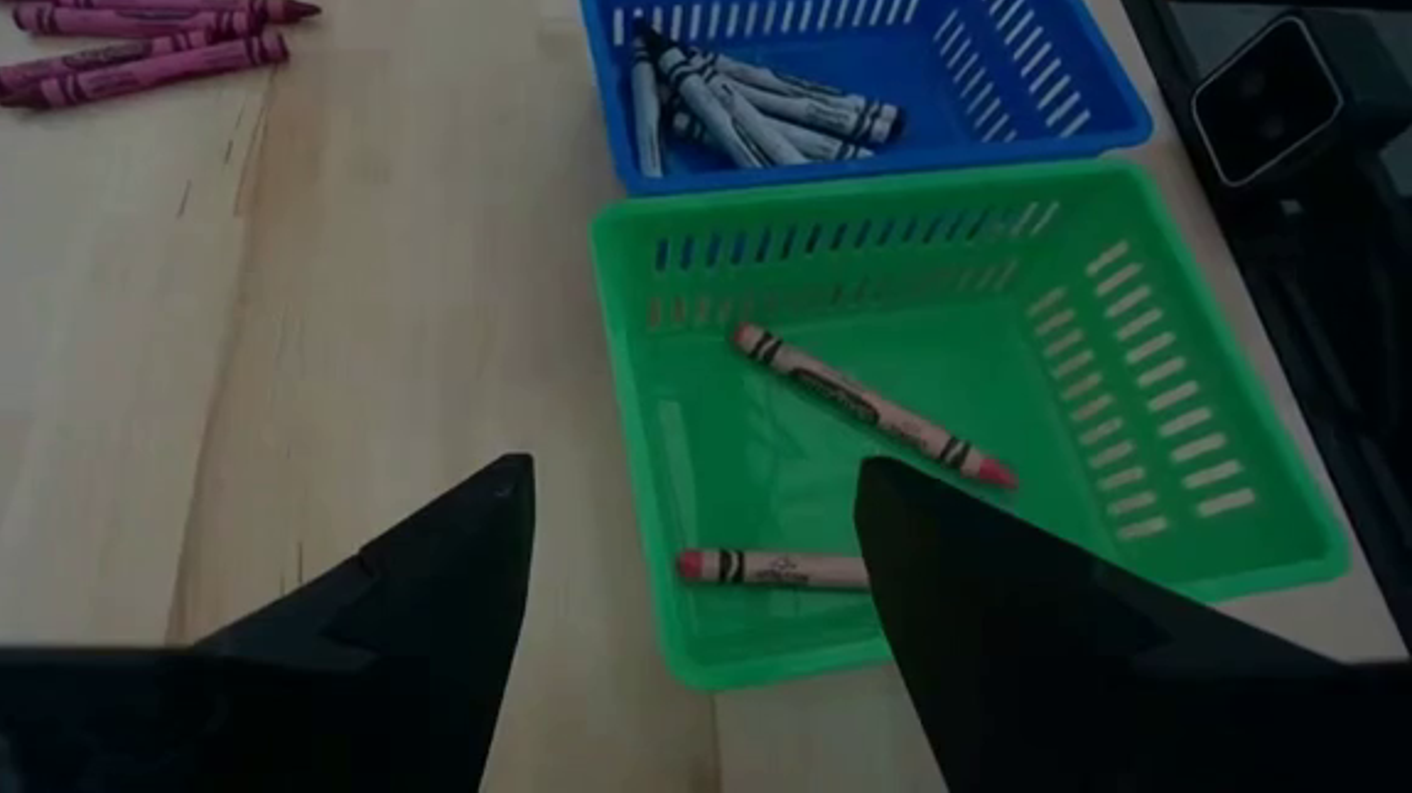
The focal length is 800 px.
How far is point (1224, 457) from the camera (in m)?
0.194
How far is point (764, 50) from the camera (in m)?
0.295
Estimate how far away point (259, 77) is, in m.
0.277
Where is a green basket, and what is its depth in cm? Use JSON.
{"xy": [995, 288], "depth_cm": 24.9}
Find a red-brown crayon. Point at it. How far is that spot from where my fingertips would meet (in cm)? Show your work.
Where the fingertips would meet: at (705, 497), depth ~ 11.0 cm
Red-brown crayon: at (241, 55), depth ~ 27.5 cm
Forward = object depth - fingertip depth = 27.5 - 11.0 = 16.5 cm
Right of the fingertips ~ -14.6 cm
Down from the fingertips ~ -12.5 cm
Distance = sqrt(forward**2 + right**2 + down**2) = sqrt(16.5**2 + (-14.6)**2 + (-12.5)**2) = 25.3 cm
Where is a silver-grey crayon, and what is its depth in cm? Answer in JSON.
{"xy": [644, 92], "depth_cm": 26.4}
